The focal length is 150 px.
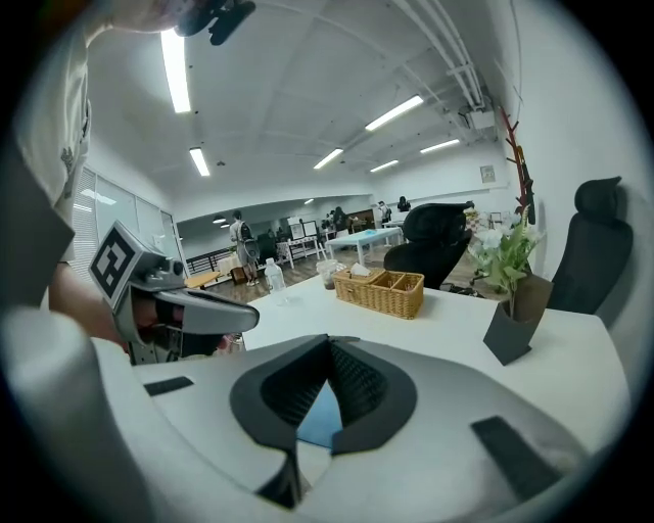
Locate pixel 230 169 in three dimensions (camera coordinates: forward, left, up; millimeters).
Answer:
(3613, 2865, 2573)

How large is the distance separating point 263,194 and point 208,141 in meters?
2.11

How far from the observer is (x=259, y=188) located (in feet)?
13.67

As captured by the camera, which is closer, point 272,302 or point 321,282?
point 272,302

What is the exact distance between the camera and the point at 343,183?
542.9cm

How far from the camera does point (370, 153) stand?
489.8cm

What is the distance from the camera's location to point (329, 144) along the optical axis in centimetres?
401.1

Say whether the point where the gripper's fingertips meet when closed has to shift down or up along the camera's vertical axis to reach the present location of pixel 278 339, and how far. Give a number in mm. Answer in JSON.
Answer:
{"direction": "down", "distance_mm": 182}

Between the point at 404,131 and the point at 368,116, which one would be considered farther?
the point at 404,131

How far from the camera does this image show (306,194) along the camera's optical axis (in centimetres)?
492.2

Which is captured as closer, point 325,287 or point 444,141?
point 325,287

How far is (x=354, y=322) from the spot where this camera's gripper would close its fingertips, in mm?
349

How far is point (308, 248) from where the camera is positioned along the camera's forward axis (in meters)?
5.24

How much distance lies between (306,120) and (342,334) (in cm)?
412.7

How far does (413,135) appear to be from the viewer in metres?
3.68

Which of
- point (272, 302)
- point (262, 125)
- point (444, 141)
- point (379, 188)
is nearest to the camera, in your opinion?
point (272, 302)

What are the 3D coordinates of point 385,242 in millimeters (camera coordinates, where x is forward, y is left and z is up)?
(4715, -1793, 491)

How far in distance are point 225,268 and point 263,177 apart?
9.445 ft

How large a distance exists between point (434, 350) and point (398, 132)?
5.42m

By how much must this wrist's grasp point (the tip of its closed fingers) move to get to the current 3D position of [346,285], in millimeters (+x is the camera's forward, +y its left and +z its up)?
(404, -66, -40)

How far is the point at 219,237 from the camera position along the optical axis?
4186 mm

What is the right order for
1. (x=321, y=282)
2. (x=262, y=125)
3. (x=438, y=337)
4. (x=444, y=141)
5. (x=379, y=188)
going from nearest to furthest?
(x=438, y=337), (x=321, y=282), (x=262, y=125), (x=444, y=141), (x=379, y=188)

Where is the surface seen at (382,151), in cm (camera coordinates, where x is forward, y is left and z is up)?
(489.5, -198.4, 397.8)

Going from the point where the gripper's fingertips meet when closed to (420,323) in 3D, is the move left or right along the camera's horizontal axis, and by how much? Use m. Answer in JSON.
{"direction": "right", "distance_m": 0.243}

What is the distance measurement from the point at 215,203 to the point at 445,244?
5.09 metres

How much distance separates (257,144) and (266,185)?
1251mm

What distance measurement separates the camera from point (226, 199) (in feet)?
12.44
